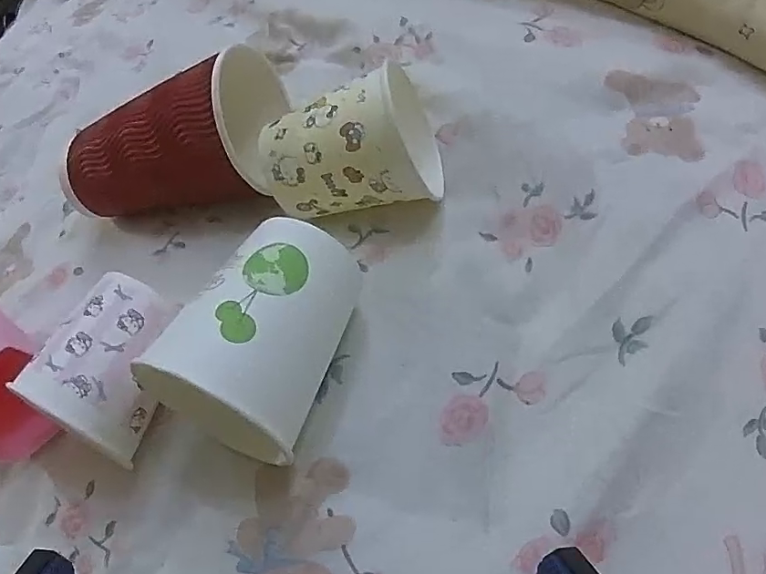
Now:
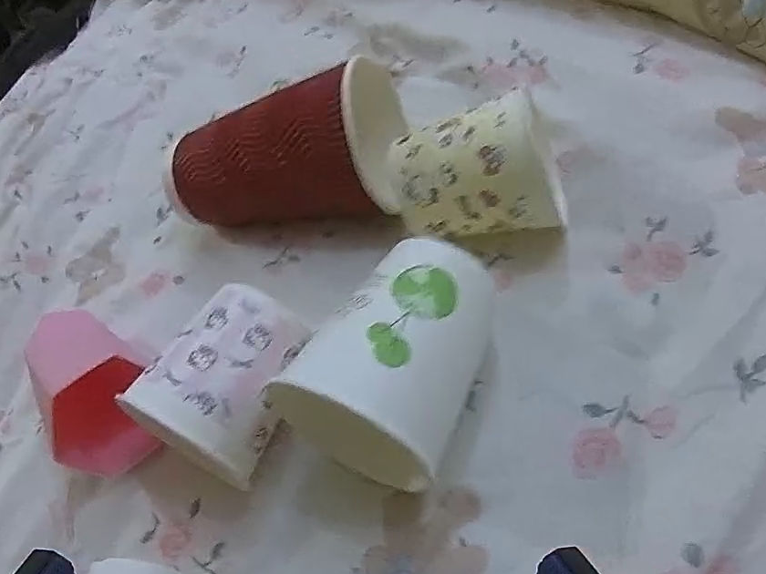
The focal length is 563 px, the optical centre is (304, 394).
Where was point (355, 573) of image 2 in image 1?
[230, 546]
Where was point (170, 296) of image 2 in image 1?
[70, 287]
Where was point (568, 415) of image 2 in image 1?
[437, 384]
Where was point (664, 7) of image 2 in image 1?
out of view
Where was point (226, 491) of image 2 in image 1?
[116, 471]
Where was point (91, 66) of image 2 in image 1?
[12, 64]
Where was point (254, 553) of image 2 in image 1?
[142, 529]
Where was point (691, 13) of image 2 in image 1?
out of view
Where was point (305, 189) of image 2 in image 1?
[184, 178]
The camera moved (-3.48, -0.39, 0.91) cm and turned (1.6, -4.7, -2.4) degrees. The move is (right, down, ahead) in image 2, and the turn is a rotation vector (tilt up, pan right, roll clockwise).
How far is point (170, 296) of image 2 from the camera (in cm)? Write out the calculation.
Same point in image 1: (70, 287)
Lens distortion: too large to triangulate
Depth ≈ 32.8 cm
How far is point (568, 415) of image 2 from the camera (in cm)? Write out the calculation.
Same point in image 1: (437, 384)
Lens distortion: too large to triangulate
Depth ≈ 20.6 cm
